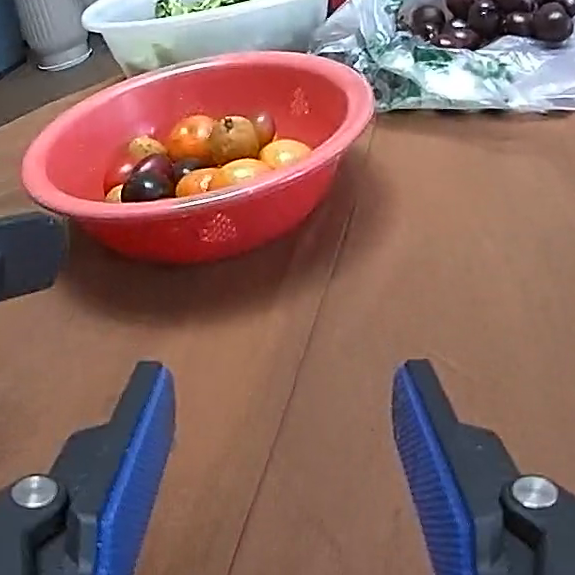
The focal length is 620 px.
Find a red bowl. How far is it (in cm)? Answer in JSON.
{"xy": [320, 102], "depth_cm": 36.9}
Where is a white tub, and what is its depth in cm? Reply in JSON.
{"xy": [281, 21], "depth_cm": 45.5}
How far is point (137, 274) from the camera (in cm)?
31.6
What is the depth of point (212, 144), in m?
0.358
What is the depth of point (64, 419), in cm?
23.8
